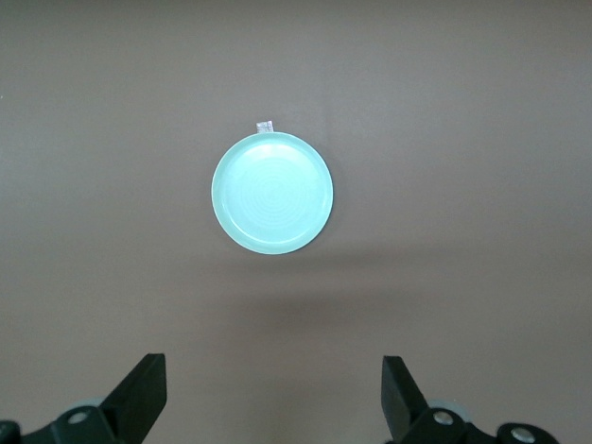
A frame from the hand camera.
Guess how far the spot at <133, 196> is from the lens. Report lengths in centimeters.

58.7 cm.

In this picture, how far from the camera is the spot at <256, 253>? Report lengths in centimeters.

58.2 cm.

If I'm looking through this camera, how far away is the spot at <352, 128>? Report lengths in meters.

0.550 m.

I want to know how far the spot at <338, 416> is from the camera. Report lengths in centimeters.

60.1 cm.

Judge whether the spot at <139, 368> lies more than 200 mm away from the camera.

Nope.

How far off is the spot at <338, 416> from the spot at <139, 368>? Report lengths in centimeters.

55.4 cm.

